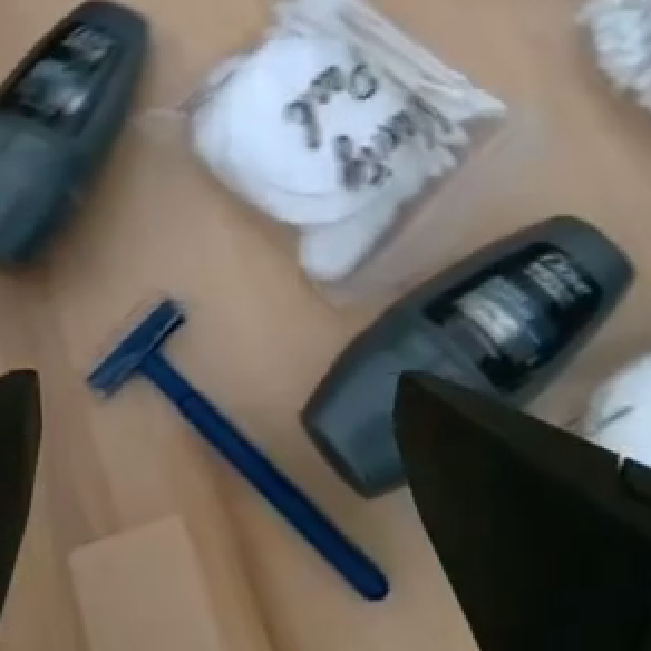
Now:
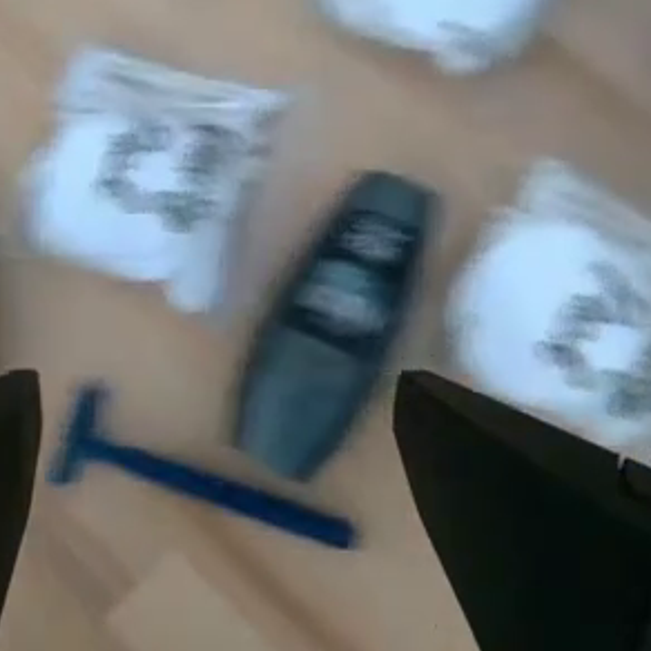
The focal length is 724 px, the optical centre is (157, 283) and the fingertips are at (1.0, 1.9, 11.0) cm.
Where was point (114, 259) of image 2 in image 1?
[264, 186]
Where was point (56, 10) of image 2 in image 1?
out of view
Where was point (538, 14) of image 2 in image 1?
out of view
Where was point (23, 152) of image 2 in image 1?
[218, 53]
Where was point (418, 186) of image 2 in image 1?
[620, 253]
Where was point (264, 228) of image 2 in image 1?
[428, 230]
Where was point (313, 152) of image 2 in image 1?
[513, 178]
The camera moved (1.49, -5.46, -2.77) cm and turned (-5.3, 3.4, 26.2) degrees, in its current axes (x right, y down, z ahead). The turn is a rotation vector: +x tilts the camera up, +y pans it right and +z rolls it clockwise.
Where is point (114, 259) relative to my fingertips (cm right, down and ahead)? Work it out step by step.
In image 1: (264, 186)
Lens distortion: small
Corrected for the turn = (264, 186) rotated by (5.3, -3.4, -26.2) degrees = (154, 91)
Disparity in y = 91 − 259 = -168 px
Pixels from centre = 91 − 283 = -192 px
Depth = (focal length × move down − pixels from centre × move ahead) / disparity = (724 × (-5.46) − (-192) × (-2.77)) / (-168) = (-3953.04 − 531.84) / (-168) = -4484.88 / (-168) = 26.7 cm
Right of the camera = (x − centre x) × depth / focal length = (114 − 157) × 26.7 / 724 = -1.6 cm
Down from the camera = (y − centre y) × depth / focal length = (259 − 283) × 26.7 / 724 = -0.9 cm
From the fingertips = (right, down, depth) − fingertips = (-1.6, -0.9, 26.7) − (1.0, 1.9, 11.0) = (-2.6, -2.8, 15.7) cm
Is that point where the fingertips would close? no
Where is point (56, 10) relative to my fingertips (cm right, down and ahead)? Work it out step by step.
In image 1: out of view, so can't triangulate
Depth by eye ≈ 29.6 cm
Right of the camera = (x − centre x) × depth / focal length = (56 − 157) × 29.6 / 724 = -4.1 cm
Down from the camera = (y − centre y) × depth / focal length = (10 − 283) × 29.6 / 724 = -11.2 cm
From the fingertips = (right, down, depth) − fingertips = (-4.1, -11.2, 29.6) − (1.0, 1.9, 11.0) = (-5.1, -13.1, 18.6) cm
Is that point where the fingertips would close? no
